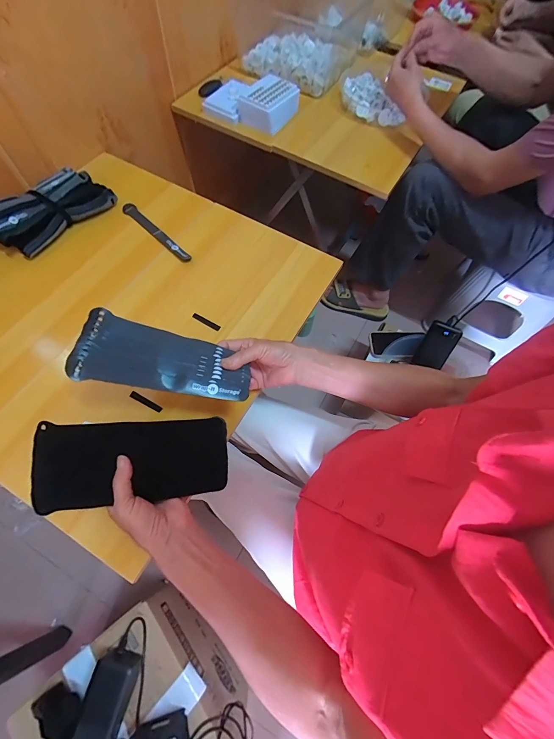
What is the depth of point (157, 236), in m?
0.62
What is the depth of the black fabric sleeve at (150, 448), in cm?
35.7
